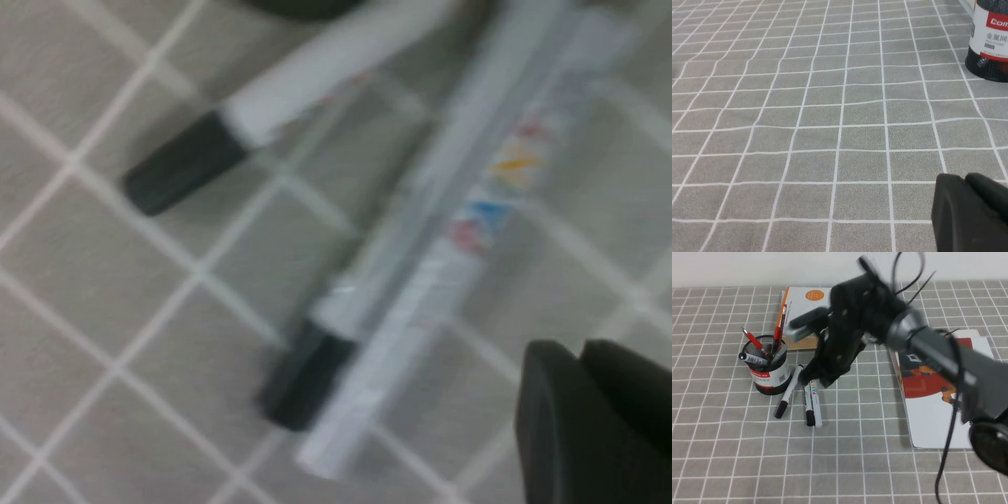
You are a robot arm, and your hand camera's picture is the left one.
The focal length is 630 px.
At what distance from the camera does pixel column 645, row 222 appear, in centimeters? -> 17.5 cm.
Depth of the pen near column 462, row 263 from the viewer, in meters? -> 0.180 m.
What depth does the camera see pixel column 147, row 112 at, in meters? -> 0.187 m.
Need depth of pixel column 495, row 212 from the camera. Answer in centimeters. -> 17.7 cm.
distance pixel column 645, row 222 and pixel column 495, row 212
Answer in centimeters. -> 4.0 cm.
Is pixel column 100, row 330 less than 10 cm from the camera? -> No.
